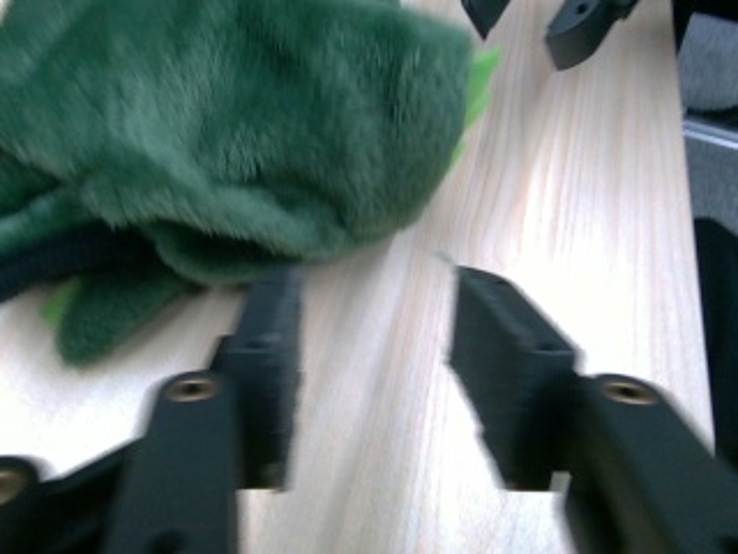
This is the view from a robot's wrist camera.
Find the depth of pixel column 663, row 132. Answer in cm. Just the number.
23.9
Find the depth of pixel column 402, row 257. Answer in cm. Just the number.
18.5
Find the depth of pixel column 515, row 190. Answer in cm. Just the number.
20.8
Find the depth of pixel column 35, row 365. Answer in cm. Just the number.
14.6
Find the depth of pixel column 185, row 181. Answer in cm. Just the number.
13.3
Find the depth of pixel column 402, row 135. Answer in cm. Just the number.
14.4
